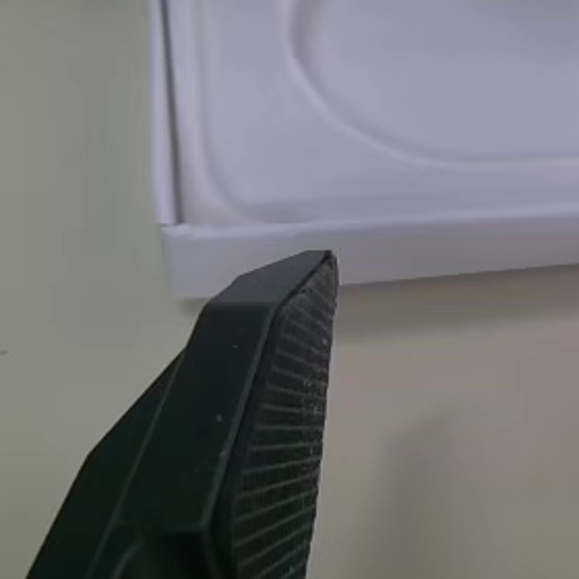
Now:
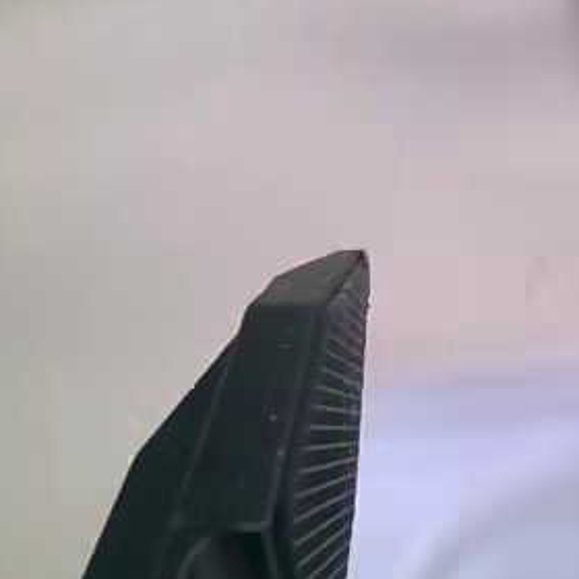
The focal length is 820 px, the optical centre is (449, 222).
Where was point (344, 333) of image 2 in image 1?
on the gripper
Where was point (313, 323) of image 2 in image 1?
on the gripper
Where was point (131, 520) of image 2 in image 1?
on the gripper
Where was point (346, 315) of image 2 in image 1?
on the gripper
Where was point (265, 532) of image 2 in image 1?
on the gripper
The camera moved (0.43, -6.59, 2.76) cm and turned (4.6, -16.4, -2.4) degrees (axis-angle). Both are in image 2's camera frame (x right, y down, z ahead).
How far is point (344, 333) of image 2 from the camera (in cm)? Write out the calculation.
In image 1: it moves with the camera, so can't triangulate
Depth ≈ 8.1 cm
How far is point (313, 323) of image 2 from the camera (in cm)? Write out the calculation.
In image 1: it moves with the camera, so can't triangulate
Depth ≈ 7.5 cm
